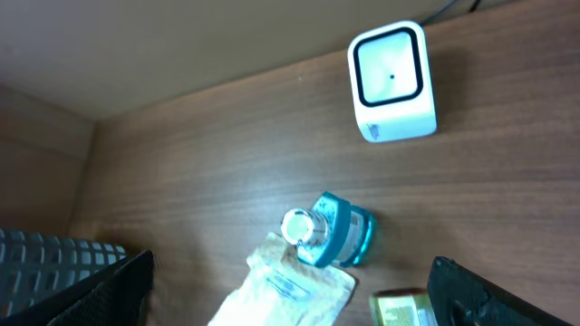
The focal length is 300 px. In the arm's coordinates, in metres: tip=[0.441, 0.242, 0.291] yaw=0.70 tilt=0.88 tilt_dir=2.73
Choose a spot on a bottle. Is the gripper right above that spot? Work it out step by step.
Bottle: at (327, 230)
Spot straight below the gripper: (406, 266)
Error right in the image ≈ -0.044 m
Error up in the image ≈ 0.030 m
Image right, in the arm's axes = (cos(yaw), sin(yaw)) = (cos(0.70), sin(0.70)) = (0.765, 0.644)
Image up, in the arm's axes = (-sin(yaw), cos(yaw)) = (-0.644, 0.765)
Move = error right × image right + error up × image up = -0.044 × (0.765, 0.644) + 0.030 × (-0.644, 0.765) = (-0.053, -0.005) m
New position = tip + move = (0.441, 0.242) + (-0.053, -0.005) = (0.388, 0.237) m
Length of the move = √((-0.053)² + (-0.005)²) = 0.053 m
Lined up (within 0.02 m)? 0.053 ≥ 0.02, so no
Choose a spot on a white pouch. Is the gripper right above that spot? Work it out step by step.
White pouch: at (293, 293)
Spot straight below the gripper: (406, 266)
Error right in the image ≈ -0.138 m
Error up in the image ≈ -0.034 m
Image right, in the arm's axes = (cos(yaw), sin(yaw)) = (cos(0.70), sin(0.70)) = (0.765, 0.644)
Image up, in the arm's axes = (-sin(yaw), cos(yaw)) = (-0.644, 0.765)
Move = error right × image right + error up × image up = -0.138 × (0.765, 0.644) + (-0.034) × (-0.644, 0.765) = (-0.084, -0.115) m
New position = tip + move = (0.441, 0.242) + (-0.084, -0.115) = (0.357, 0.127) m
Length of the move = √((-0.084)² + (-0.115)²) = 0.142 m
Lined up (within 0.02 m)? 0.142 ≥ 0.02, so no
